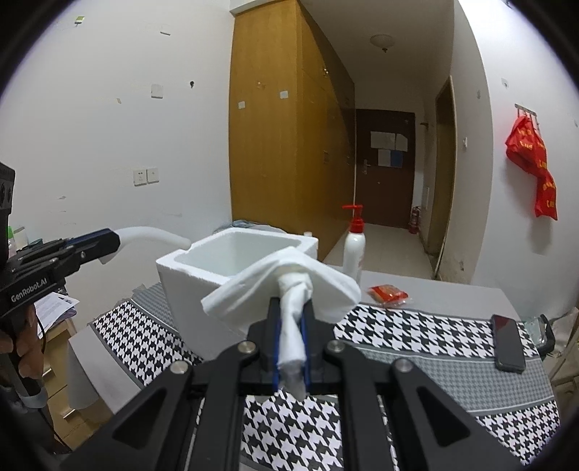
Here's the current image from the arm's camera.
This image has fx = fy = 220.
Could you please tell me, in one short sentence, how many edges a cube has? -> A cube has twelve edges.
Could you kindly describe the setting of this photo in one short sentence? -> It is an indoor room with white walls and a table that has a black-and-white patterned surface.
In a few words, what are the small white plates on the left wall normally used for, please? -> Switching lights on and off
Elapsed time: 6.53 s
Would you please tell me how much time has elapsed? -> 6.53 seconds
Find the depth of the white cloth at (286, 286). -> approx. 10.6 cm
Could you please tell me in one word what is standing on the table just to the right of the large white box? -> Bottle
